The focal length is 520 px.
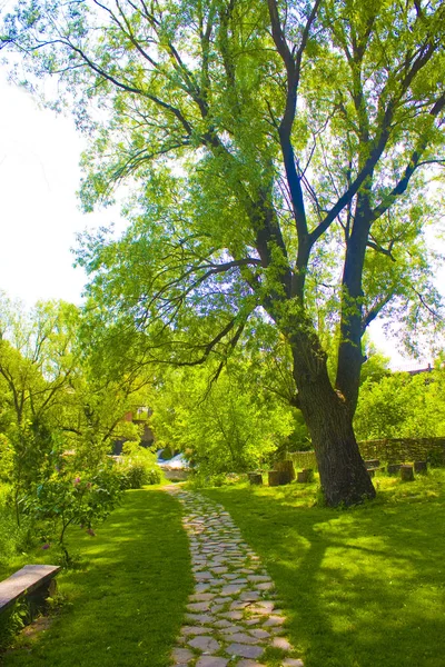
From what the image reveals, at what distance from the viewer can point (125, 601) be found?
5.30 m

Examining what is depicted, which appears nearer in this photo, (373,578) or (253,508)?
(373,578)

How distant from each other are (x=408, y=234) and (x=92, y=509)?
9.33 m

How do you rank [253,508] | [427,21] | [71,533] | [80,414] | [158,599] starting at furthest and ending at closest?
1. [80,414]
2. [253,508]
3. [71,533]
4. [427,21]
5. [158,599]

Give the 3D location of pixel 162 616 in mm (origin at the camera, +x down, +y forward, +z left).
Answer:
(2625, 4828, 552)

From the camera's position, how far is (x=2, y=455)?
11125 millimetres

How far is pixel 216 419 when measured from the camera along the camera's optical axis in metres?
20.9

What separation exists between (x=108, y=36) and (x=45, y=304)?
13138 mm

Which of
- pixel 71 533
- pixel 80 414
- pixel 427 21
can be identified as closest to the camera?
pixel 427 21

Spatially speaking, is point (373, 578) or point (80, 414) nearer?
point (373, 578)

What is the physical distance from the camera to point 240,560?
7.00m

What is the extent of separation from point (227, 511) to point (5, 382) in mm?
13432

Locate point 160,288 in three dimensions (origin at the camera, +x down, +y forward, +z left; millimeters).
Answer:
(-917, 10602, 1257)

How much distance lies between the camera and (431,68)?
10.1 meters

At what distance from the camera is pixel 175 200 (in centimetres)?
1174

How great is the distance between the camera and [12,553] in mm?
7570

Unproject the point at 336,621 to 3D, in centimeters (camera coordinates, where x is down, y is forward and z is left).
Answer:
(248, 447, -98)

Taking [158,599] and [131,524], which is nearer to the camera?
[158,599]

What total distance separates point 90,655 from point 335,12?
10.1 meters

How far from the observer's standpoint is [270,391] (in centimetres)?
1273

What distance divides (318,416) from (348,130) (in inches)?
233

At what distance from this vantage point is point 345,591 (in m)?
5.30

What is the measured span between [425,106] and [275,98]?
10.5 feet
